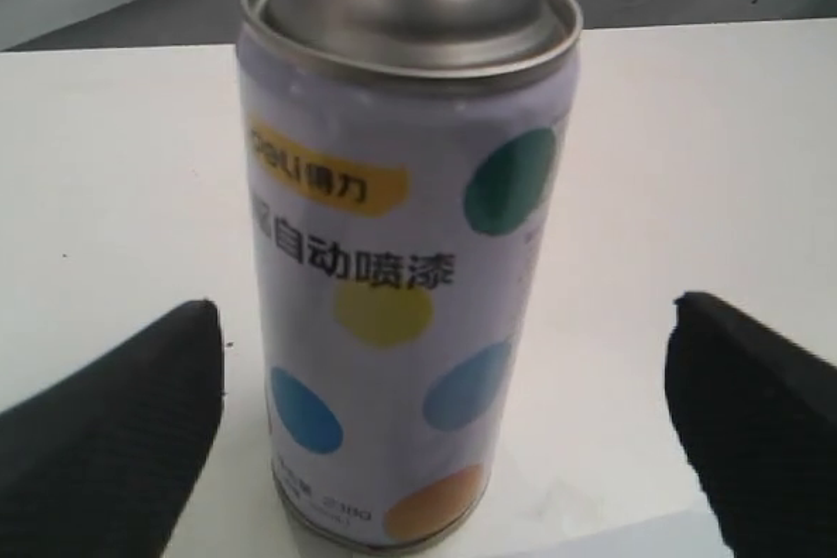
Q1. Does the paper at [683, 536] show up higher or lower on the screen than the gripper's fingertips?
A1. Lower.

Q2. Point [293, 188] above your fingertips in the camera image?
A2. Yes.

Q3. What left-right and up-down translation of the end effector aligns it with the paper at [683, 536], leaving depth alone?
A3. Right: 6.1 cm; down: 7.6 cm.

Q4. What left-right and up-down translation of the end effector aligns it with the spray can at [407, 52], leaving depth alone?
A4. Left: 0.7 cm; up: 5.5 cm.

